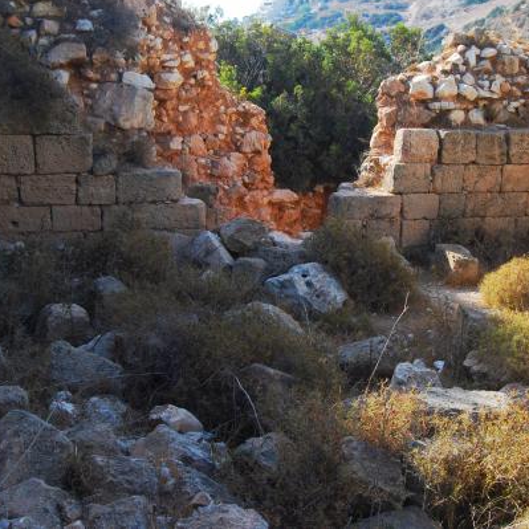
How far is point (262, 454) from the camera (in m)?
3.646
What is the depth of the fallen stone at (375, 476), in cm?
352.1
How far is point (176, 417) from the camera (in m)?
4.016
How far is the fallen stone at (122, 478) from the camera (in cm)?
316.6
